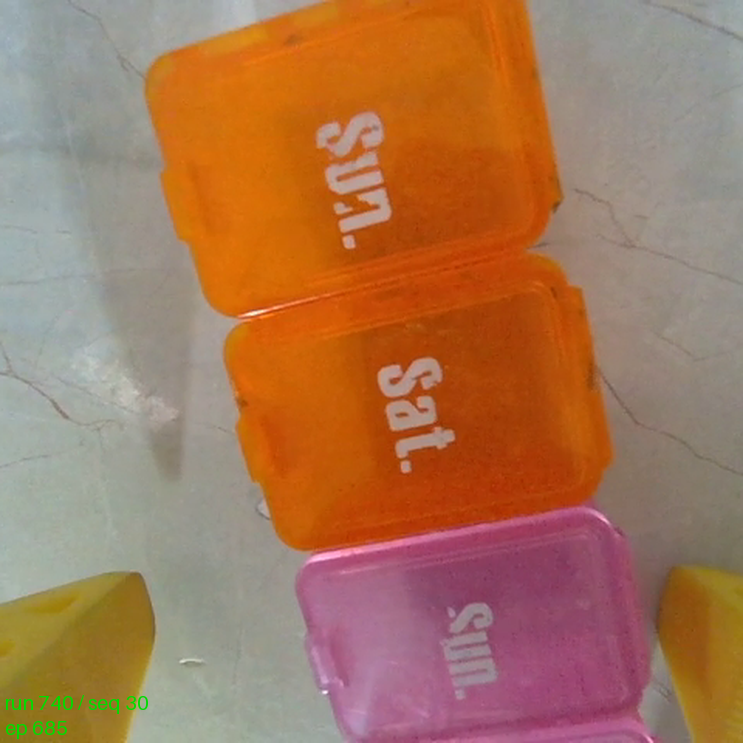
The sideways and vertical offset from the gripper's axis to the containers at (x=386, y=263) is 0 cm left and 5 cm up.
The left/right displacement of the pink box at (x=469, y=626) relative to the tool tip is 1 cm right.
